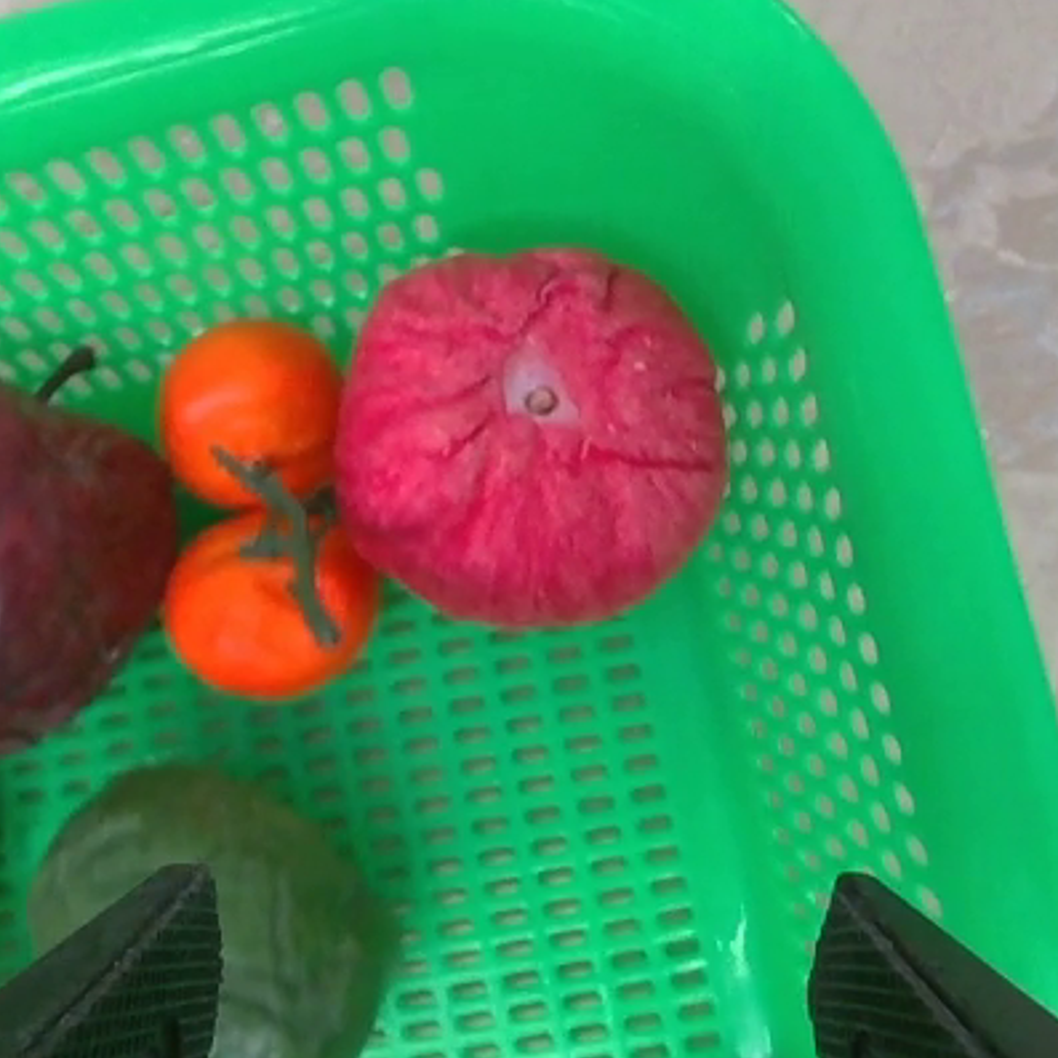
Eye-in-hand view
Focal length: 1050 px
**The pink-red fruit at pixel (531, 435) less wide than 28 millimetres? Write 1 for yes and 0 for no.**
0

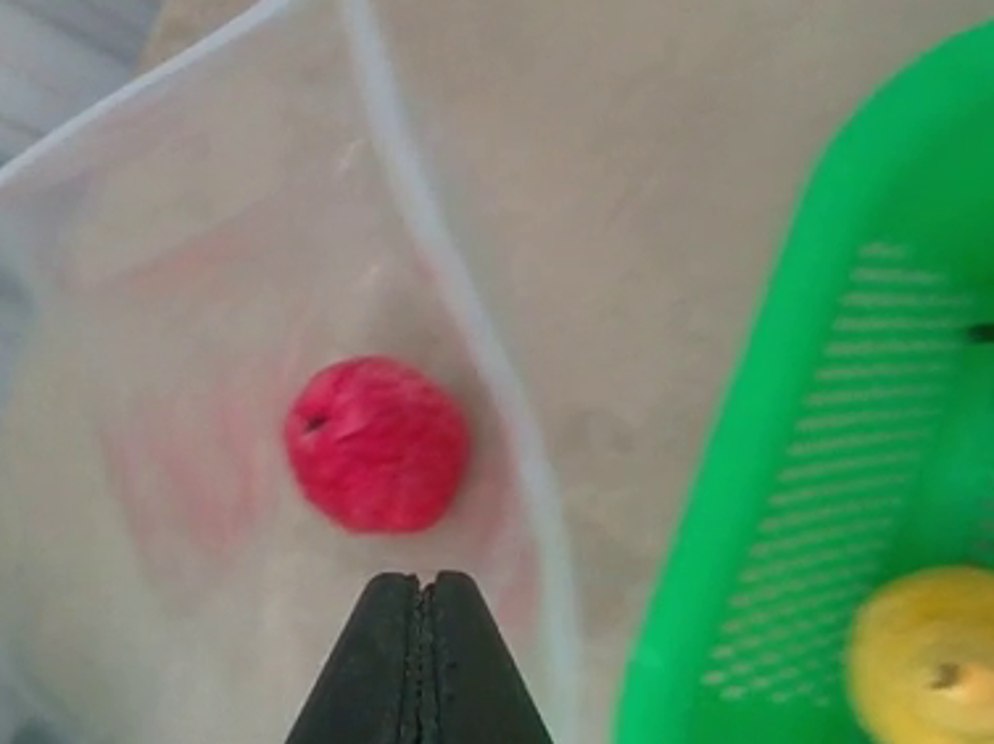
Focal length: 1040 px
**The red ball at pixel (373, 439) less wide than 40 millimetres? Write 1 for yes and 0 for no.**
0

